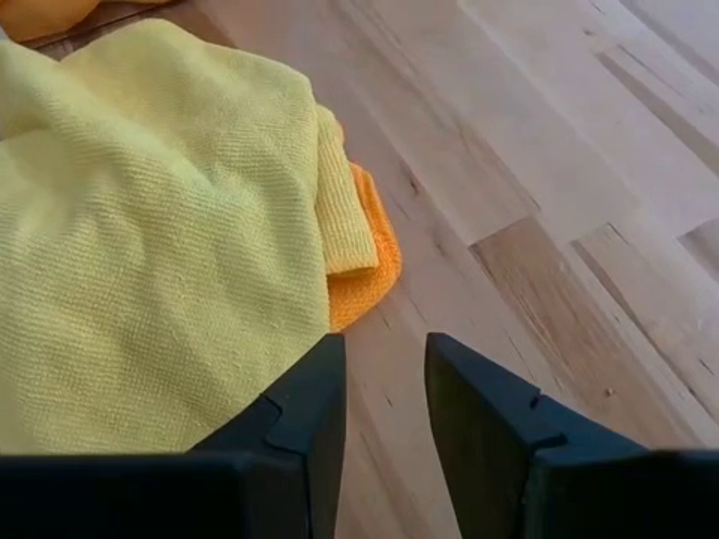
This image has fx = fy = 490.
Prompt: camera to pixel (683, 343) longer than camera to pixel (180, 244)? Answer yes or no.
Response: yes

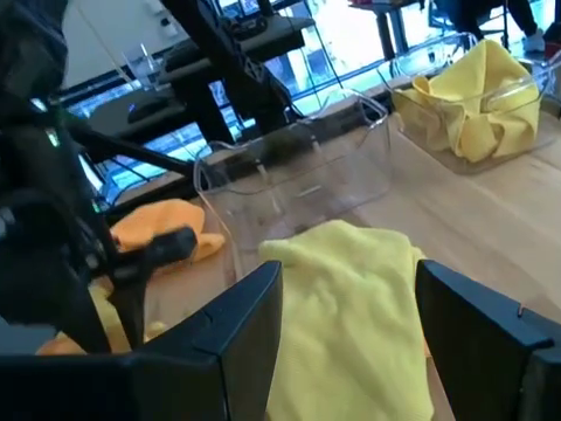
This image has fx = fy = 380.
Prompt: camera to pixel (373, 43) longer than camera to pixel (292, 387)? Answer yes or no.
Response: yes

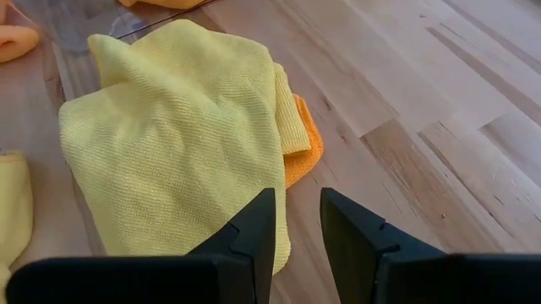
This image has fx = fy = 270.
Prompt: camera to pixel (143, 122) longer than camera to pixel (363, 99)? Answer yes or no.
Response: no

